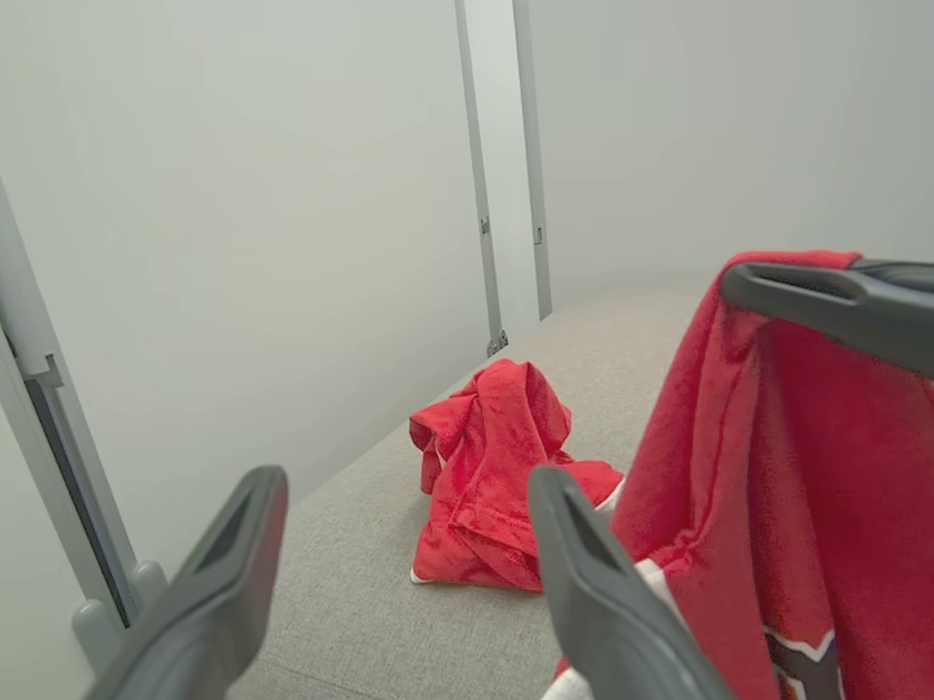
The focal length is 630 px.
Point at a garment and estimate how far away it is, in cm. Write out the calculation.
Position in the image: (486, 435)
Edges: (515, 364), (517, 587)
Size in pixels = sqrt((517 - 515)^2 + (587 - 364)^2) = 223 px
Actual size ≈ 13.9 cm
Depth = focal length * actual size / size in pixels = 630 * 13.9 / 223 = 39.3 cm
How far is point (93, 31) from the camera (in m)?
0.63
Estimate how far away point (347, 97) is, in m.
0.98
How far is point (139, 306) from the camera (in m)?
0.71
